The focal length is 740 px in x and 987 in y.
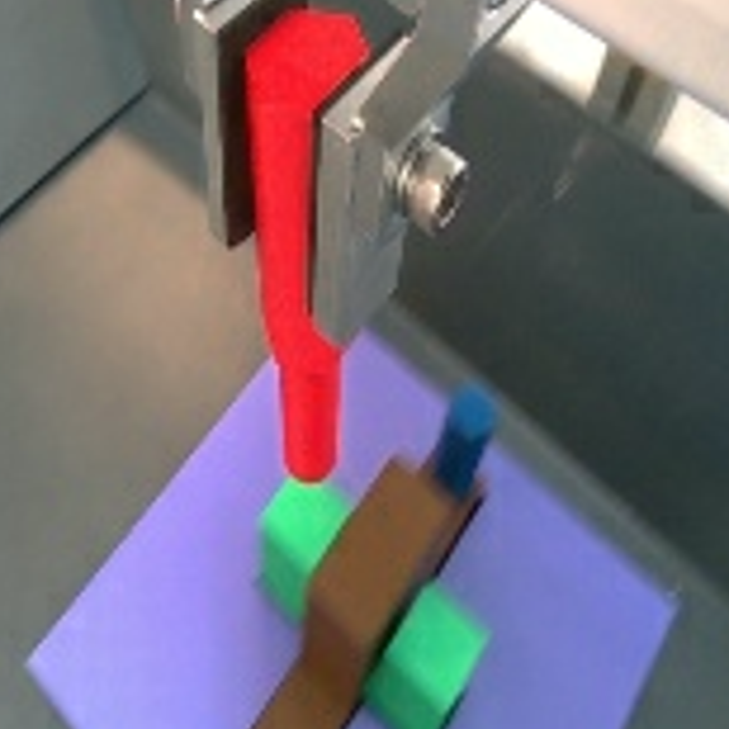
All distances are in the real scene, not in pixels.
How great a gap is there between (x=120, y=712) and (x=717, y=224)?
321 mm

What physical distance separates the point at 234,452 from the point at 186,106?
0.265 meters

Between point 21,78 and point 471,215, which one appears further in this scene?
point 21,78

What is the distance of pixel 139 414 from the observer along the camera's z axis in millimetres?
462

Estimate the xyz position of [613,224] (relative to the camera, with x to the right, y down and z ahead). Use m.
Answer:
(0.122, -0.052, 0.391)

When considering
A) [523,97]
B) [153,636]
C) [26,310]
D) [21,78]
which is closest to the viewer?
[153,636]

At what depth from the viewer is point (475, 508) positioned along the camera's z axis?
39.9cm

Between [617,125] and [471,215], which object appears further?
[471,215]

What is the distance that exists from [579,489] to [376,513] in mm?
214

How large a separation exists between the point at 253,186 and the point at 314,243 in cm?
1.6

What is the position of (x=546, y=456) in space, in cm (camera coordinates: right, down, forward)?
(11.3, 4.4, 48.5)

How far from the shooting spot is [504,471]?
1.356 feet

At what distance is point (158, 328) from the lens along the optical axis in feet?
1.615

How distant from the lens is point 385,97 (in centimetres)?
11.1

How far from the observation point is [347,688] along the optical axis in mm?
320

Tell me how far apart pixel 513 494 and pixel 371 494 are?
0.126 m

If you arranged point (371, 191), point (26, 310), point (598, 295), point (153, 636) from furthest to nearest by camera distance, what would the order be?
point (26, 310) → point (598, 295) → point (153, 636) → point (371, 191)

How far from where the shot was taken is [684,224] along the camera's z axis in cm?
36.7

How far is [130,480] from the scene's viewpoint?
1.448 feet

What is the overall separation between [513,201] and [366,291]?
0.302m

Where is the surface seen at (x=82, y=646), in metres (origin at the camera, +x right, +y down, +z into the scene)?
(-0.137, 0.103, 0.342)

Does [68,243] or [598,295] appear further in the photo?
[68,243]

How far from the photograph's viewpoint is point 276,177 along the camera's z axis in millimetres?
132
